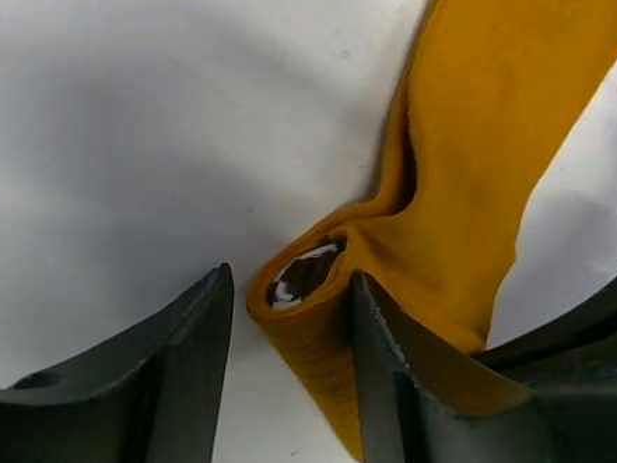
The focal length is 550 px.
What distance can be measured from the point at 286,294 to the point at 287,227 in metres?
0.02

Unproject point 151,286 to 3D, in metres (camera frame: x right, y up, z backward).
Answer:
(-0.041, -0.014, -0.145)

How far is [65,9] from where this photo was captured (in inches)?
4.29

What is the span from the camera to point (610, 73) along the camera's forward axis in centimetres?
20.0

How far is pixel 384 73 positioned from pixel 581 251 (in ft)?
0.47

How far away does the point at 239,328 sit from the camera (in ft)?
0.54

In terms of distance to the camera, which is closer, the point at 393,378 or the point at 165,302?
the point at 393,378

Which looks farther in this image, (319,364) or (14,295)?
(319,364)

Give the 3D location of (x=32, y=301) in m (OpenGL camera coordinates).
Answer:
(-0.066, -0.017, -0.131)

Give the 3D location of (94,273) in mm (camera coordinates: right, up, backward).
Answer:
(-53, -10, -135)

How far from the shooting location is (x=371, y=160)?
0.16 m

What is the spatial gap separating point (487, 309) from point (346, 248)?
80 millimetres

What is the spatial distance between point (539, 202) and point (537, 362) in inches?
2.74

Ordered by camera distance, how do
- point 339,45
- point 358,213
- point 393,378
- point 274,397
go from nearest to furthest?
point 393,378 < point 339,45 < point 358,213 < point 274,397

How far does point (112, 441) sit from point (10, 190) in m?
0.08

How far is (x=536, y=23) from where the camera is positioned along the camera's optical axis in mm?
166

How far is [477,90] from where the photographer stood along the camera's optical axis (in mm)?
165

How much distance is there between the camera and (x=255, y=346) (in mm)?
170

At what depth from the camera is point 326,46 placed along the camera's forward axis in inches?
5.51

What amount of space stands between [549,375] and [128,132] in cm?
13.4

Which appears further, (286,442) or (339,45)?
(286,442)

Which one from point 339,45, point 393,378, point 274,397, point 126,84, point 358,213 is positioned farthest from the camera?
point 274,397

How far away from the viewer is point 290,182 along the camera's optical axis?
0.499 ft
